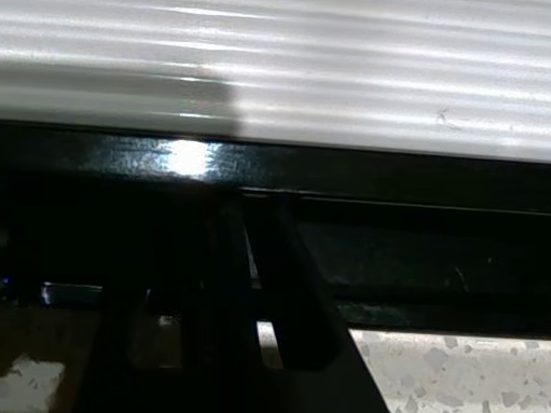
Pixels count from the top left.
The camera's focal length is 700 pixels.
Estimate depth: point (105, 174). Answer in inches. Number only.
Answer:
3
how far away is point (523, 189) from the camera in this shot
Answer in inches. Number only.
Answer:
4
What is the distance between the camera and point (14, 328)? Answer in inches. Number only.
Answer:
6
i need the depth for point (210, 86)
Answer in inches. Number only.
Answer:
4
How far from the camera would you say point (342, 5) is? Answer in inches. Number only.
Answer:
4
